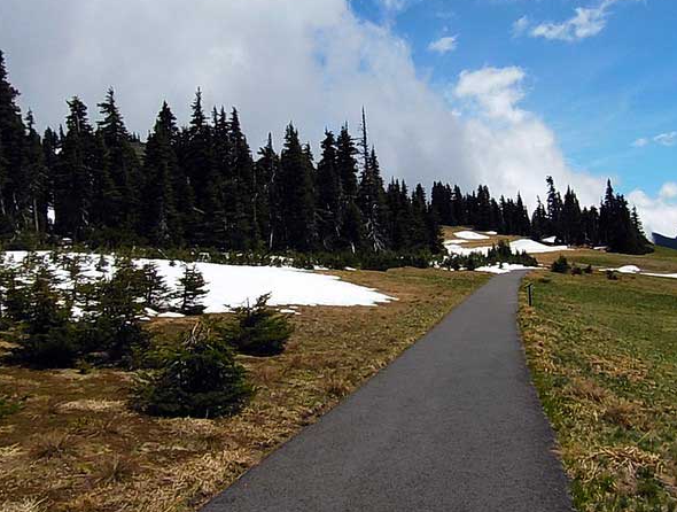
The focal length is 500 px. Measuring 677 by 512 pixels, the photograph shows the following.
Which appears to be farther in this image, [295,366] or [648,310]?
[648,310]

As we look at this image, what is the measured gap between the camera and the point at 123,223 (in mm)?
55587

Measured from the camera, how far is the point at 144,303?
1422cm

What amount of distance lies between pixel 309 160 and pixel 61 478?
7282cm

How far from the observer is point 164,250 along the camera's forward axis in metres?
41.2

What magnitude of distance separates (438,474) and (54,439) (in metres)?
5.84

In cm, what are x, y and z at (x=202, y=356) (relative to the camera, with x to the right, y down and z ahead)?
(-253, 188, 969)

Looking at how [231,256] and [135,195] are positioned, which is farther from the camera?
[135,195]

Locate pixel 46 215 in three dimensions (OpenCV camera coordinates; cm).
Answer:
(-4402, -628, 7917)

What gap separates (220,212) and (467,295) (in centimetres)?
3349

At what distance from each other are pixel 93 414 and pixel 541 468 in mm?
7809

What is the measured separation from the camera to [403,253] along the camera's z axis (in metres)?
66.0

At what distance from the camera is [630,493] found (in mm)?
5919

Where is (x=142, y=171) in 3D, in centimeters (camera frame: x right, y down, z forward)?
(-2392, -1045, 6312)

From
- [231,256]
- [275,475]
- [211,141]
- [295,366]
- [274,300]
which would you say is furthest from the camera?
[211,141]

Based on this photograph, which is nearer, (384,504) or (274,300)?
(384,504)

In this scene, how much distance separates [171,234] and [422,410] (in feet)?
164

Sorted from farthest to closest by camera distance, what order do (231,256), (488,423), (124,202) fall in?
(124,202) > (231,256) > (488,423)

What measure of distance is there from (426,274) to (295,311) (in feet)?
100

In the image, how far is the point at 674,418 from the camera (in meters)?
9.69

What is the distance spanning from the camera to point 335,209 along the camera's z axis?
71247 millimetres

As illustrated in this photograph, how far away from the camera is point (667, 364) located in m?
15.6

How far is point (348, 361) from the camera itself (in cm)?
1412
